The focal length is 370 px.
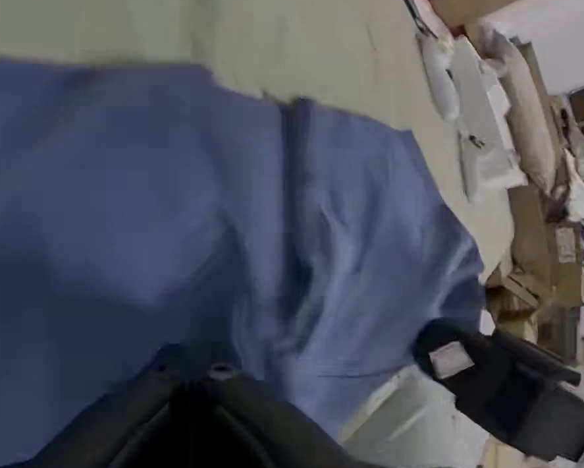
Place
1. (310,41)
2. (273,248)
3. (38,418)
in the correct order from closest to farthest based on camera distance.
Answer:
(38,418), (273,248), (310,41)

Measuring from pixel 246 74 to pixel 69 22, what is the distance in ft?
0.32

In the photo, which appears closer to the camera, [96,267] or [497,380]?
[96,267]

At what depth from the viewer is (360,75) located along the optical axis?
0.30m

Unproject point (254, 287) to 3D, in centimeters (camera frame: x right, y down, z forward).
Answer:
(-1.5, 2.3, 15.7)

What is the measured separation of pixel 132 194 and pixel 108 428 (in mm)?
81

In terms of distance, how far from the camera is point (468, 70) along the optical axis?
62.8 centimetres

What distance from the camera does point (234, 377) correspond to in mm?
88

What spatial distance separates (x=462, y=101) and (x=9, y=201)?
27.45 inches

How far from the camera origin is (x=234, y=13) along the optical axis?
19.0 cm

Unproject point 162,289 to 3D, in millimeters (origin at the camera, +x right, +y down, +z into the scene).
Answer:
(-45, 21, 128)

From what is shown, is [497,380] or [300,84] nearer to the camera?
[497,380]

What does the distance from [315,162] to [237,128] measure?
1.80 inches

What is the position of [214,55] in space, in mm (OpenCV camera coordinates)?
(-36, -90, 171)

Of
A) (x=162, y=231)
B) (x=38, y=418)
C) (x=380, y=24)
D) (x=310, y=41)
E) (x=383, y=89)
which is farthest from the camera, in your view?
(x=380, y=24)

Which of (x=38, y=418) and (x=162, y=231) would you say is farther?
(x=162, y=231)

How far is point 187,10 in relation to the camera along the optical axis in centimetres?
16.1

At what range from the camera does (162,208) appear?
0.13 meters

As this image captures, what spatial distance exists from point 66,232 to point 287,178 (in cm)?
10.5

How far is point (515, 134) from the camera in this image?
2.994ft

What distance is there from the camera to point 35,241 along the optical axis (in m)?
0.10

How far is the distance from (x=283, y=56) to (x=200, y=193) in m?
0.13

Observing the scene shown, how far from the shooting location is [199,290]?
0.14m
